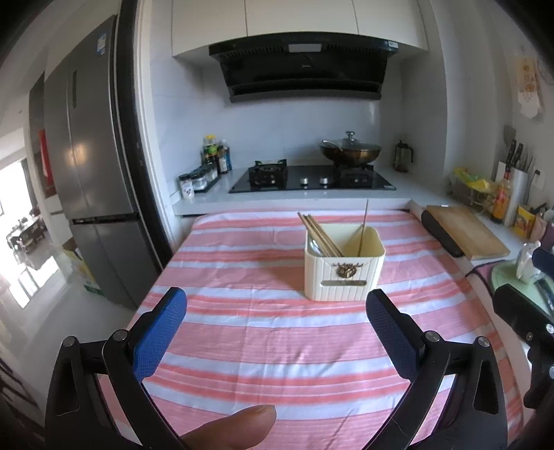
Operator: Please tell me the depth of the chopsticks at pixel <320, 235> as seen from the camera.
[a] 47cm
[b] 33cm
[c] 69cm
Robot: a
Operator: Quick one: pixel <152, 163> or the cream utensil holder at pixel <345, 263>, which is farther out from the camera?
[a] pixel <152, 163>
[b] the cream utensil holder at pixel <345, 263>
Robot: a
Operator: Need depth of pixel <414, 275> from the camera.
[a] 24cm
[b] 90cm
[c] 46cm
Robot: c
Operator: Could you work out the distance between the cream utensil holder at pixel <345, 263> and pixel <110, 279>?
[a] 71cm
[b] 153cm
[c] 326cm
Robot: b
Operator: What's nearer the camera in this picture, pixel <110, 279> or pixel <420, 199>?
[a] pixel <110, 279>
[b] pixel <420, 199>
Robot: b
